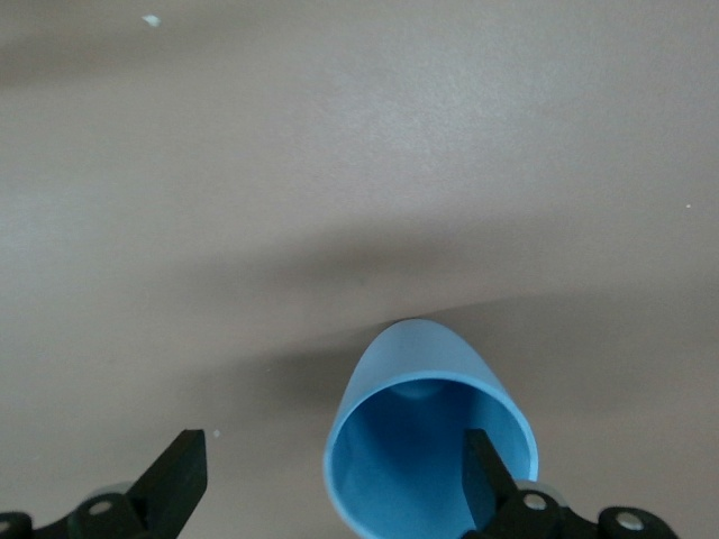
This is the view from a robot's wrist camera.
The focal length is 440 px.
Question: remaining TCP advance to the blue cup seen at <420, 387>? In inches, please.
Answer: approx. 3.9in

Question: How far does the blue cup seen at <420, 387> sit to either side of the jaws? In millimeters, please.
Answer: 45mm right

